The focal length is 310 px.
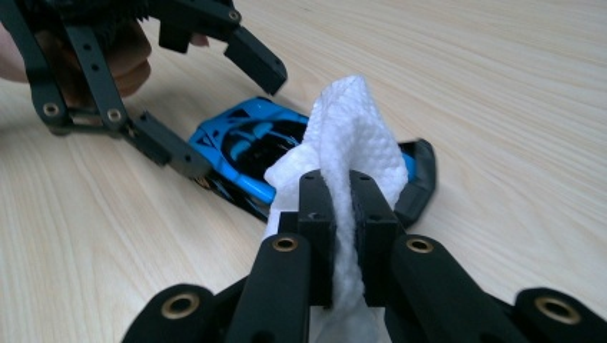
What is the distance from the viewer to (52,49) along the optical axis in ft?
0.471

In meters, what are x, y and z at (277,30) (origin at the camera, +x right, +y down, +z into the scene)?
(-0.027, -0.145, 0.319)

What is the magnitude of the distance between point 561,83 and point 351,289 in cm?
23.5

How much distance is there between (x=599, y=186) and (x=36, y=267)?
0.301 m

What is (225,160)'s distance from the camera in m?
0.172

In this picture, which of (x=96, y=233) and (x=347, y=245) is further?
(x=96, y=233)

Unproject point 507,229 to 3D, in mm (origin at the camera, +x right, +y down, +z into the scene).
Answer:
(100, 28, 151)

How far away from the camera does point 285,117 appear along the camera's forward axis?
0.187m

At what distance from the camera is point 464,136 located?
7.63 inches

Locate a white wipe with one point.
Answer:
(350, 135)

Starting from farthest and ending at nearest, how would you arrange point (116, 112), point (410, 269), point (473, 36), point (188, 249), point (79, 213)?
point (473, 36) → point (79, 213) → point (188, 249) → point (116, 112) → point (410, 269)

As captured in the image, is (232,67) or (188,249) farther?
(232,67)

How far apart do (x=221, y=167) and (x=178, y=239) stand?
4.6 cm

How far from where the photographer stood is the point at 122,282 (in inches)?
6.18

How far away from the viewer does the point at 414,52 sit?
26.3cm

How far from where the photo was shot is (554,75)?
0.222m

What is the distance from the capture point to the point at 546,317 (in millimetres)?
50

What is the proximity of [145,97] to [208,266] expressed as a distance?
17.9cm
